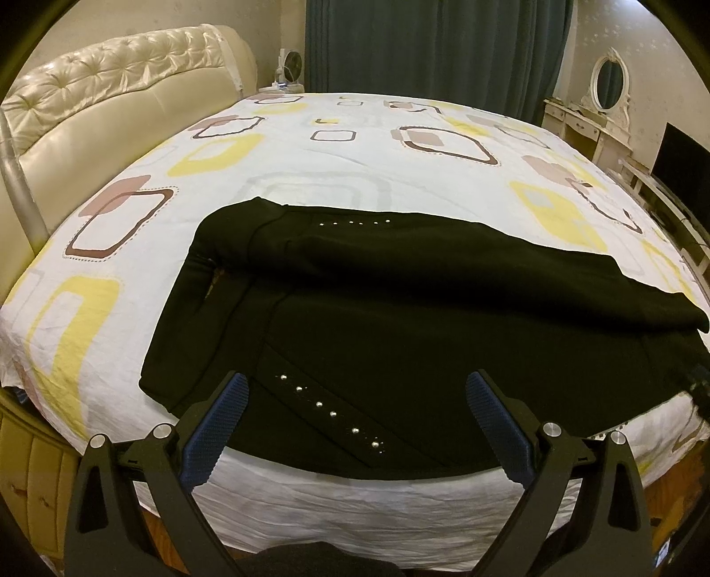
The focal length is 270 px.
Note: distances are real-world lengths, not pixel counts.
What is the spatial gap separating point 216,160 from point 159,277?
0.40 metres

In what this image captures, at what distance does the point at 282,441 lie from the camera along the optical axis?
16.3 cm

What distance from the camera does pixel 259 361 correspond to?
0.20 meters

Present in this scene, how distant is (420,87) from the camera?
7.577 feet

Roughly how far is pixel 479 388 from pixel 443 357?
110mm

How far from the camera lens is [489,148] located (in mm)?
635

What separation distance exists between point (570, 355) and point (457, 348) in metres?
0.13

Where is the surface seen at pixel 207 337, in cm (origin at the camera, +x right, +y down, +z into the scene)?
(-13.0, 3.3, 21.3)

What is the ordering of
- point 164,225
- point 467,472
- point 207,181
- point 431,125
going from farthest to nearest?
point 431,125 > point 207,181 > point 164,225 > point 467,472

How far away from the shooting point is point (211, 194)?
0.40 m

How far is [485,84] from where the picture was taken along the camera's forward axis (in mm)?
2109

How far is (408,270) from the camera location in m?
0.24

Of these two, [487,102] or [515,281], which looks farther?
[487,102]

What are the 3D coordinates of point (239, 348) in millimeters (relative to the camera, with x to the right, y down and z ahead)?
(-96, 40, 208)

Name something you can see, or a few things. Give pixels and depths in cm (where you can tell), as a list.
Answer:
- cream tufted headboard (111, 89)
- bed sheet (311, 147): 54.3 cm

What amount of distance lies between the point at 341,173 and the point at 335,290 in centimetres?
28.2

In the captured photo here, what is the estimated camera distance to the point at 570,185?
21.15 inches

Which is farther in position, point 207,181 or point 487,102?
point 487,102
